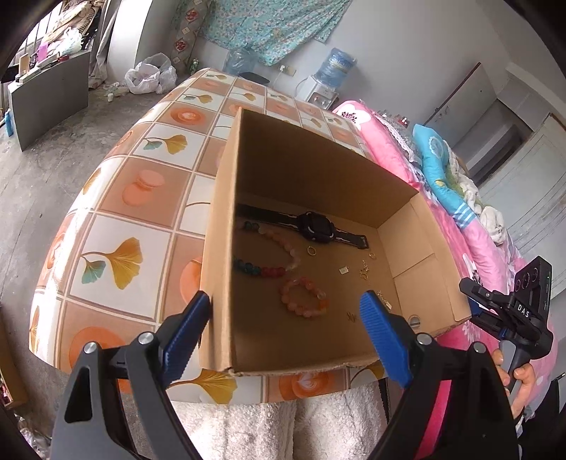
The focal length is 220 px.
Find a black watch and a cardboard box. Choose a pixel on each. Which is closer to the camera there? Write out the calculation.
Black watch: pixel (313, 225), depth ≈ 27.8 cm
Cardboard box: pixel (276, 165), depth ≈ 24.5 cm
Comparison: 24.5 < 27.8
Answer: cardboard box
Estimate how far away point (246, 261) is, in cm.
22.4
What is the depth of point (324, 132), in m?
0.521
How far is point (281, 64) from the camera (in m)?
1.495
